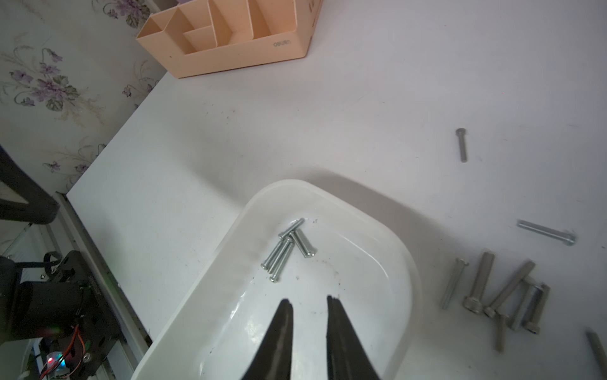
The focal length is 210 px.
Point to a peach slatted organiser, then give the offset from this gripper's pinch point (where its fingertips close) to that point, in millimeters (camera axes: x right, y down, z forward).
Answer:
(229, 49), offset (-132, -285, 286)

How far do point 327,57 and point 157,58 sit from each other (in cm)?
38.7

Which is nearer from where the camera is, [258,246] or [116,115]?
[258,246]

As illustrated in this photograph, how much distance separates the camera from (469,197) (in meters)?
0.203

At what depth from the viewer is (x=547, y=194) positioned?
0.607 feet

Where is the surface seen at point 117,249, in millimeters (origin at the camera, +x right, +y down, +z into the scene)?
(-292, 88, 333)

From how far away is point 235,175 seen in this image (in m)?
0.309

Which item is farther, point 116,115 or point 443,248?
point 116,115

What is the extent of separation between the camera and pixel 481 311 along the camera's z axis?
170 millimetres

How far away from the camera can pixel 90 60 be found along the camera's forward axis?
479 millimetres

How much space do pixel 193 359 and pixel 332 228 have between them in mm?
195

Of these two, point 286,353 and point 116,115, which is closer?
point 286,353

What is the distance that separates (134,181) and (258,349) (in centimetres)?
43.9

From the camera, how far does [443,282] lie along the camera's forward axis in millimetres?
184

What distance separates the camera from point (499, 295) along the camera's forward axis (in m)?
0.169

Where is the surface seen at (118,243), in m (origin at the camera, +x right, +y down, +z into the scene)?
(-0.294, 0.079, 0.337)

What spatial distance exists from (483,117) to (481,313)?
0.182 m

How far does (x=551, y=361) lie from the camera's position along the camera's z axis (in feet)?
0.489
